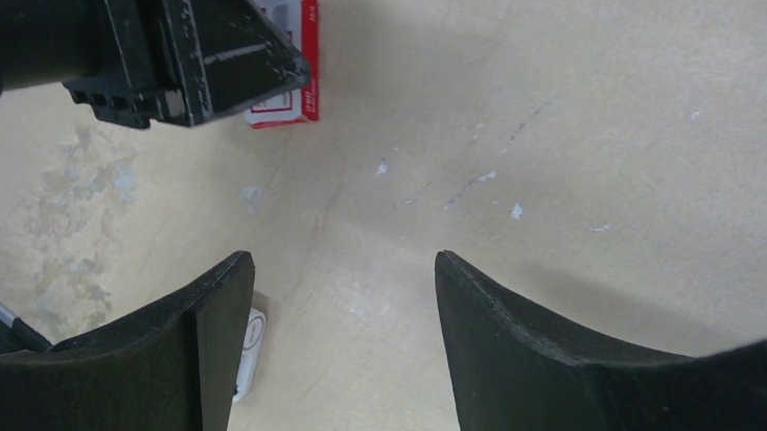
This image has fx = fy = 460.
[INFO] depth to the red-and-white cardboard box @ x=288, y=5: 24.4 cm
[INFO] required lateral move for the red-and-white cardboard box: Left
